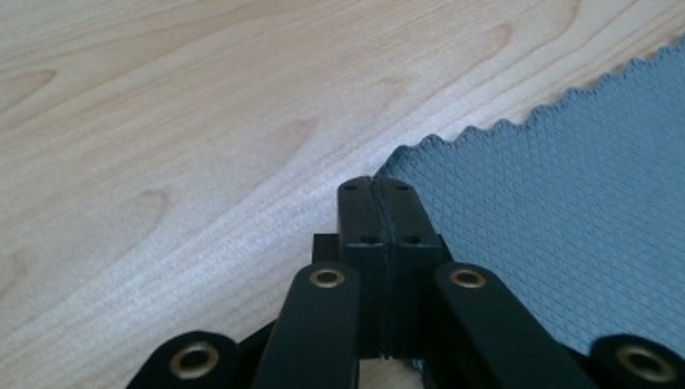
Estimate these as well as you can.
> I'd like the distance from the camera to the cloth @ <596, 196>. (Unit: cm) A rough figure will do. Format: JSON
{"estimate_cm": 11}
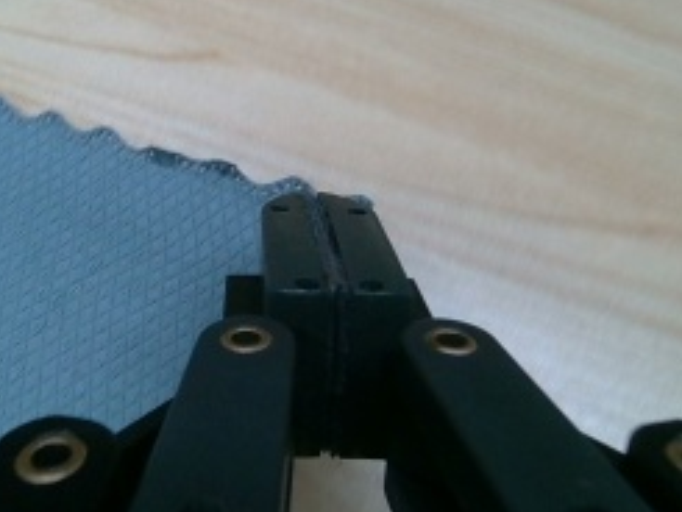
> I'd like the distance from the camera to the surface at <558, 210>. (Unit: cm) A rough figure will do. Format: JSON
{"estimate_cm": 14}
